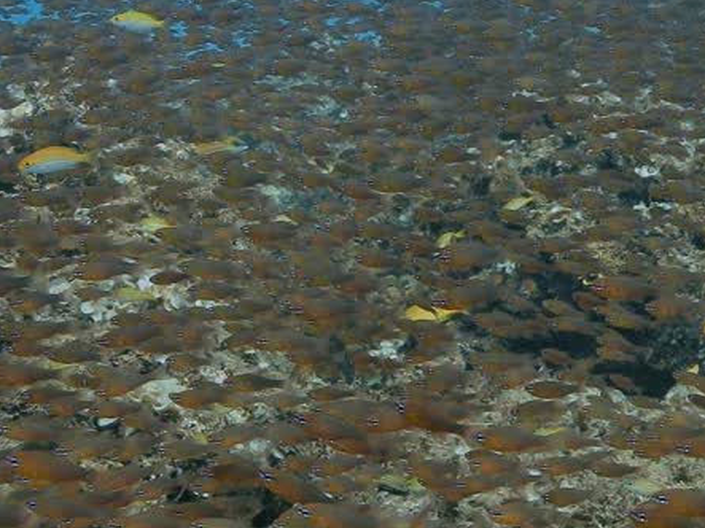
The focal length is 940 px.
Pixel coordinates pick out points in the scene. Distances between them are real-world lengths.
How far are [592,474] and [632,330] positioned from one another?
2.59 meters

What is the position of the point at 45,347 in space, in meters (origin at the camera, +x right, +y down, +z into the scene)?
(-2.40, 0.67, 7.78)

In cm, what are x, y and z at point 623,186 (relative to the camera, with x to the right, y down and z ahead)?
(316, -90, 1061)

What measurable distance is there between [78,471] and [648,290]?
4.54 m

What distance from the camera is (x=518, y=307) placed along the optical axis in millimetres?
8835

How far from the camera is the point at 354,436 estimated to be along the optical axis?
5646 millimetres

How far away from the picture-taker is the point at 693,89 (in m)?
11.7

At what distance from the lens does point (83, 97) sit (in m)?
11.7

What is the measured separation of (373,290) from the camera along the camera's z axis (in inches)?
308

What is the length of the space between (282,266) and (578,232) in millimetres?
3286

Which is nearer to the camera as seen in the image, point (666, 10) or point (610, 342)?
point (610, 342)

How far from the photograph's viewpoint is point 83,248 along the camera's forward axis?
8.39m

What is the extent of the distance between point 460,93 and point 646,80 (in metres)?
2.35

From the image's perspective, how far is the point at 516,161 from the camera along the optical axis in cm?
1126

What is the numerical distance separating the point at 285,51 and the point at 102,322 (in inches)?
267

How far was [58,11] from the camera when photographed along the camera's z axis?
51.7ft

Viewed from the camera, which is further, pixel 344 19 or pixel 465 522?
pixel 344 19

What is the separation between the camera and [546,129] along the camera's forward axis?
11.6m

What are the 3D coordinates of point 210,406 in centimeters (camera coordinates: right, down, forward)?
(-102, 106, 711)

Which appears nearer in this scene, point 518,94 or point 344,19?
point 518,94

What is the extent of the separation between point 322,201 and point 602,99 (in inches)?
170

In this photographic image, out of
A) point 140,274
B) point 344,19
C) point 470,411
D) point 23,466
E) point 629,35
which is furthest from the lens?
point 344,19

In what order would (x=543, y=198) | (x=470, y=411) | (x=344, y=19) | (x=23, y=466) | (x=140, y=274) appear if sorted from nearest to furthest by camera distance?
(x=23, y=466) → (x=470, y=411) → (x=140, y=274) → (x=543, y=198) → (x=344, y=19)
